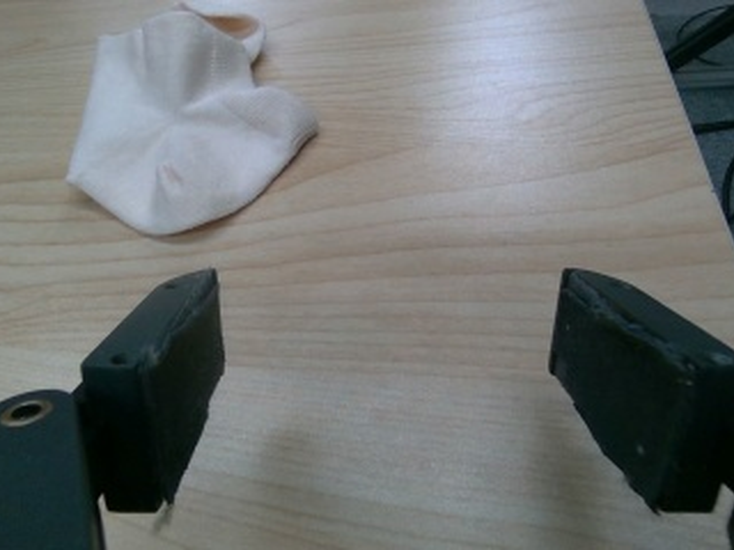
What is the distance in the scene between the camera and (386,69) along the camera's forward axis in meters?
0.203

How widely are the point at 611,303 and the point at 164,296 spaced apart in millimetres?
74

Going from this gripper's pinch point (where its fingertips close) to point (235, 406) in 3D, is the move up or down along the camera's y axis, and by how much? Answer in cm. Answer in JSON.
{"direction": "down", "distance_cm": 2.6}

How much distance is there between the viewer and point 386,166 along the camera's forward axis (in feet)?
0.550

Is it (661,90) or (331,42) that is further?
(331,42)

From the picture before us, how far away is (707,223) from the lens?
0.139 meters

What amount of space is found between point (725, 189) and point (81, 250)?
1.302m

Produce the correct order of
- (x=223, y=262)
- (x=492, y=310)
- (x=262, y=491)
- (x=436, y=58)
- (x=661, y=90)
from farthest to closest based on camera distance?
1. (x=436, y=58)
2. (x=661, y=90)
3. (x=223, y=262)
4. (x=492, y=310)
5. (x=262, y=491)

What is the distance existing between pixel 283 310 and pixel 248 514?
0.052m

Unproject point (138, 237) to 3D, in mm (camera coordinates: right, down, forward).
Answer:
(-76, -13, 162)

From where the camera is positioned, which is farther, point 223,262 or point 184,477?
point 223,262

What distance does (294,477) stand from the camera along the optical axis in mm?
110

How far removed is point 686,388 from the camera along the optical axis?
0.211 feet

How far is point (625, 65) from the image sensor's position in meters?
0.185

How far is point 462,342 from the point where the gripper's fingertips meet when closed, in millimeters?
25

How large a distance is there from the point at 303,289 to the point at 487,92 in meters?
0.104

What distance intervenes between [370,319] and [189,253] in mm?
64

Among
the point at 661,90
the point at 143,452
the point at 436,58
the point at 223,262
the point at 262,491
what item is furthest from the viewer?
the point at 436,58

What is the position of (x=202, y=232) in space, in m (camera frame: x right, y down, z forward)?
(-0.053, -0.014, 0.159)

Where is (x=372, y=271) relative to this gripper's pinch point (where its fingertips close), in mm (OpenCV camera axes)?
(-3, -7, 29)

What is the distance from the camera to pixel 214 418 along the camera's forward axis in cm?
12.1

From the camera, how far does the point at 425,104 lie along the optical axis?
185mm

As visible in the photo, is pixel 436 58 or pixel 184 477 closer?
pixel 184 477

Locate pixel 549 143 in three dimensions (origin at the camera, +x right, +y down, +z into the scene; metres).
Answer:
(0.059, -0.043, 0.165)

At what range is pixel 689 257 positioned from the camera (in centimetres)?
13.3

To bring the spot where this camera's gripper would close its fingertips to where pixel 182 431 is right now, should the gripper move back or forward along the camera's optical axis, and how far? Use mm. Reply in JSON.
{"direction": "back", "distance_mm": 36}

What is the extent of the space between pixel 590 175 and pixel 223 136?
0.424ft
